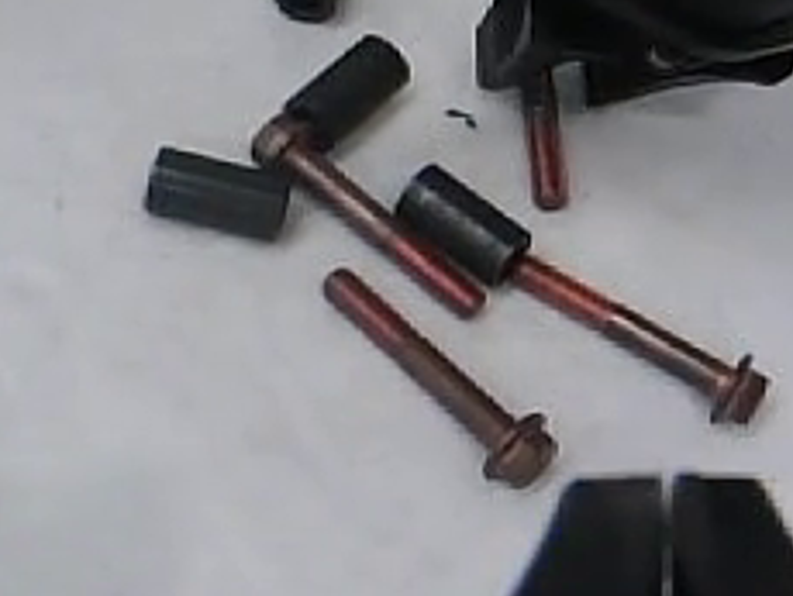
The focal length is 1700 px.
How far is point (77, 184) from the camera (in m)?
0.432
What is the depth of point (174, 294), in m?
0.421
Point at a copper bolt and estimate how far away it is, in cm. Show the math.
Location: (280, 146)
Endpoints: (264, 133), (484, 300)
Size in the image = sqrt((484 - 264)**2 + (300 - 133)**2) = 276 px
Physical size ~ 7.1 cm
Distance from the camera = focal length * physical size / size in the image = 1700 * 7.1 / 276 = 43.7 cm
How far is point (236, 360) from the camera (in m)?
0.415
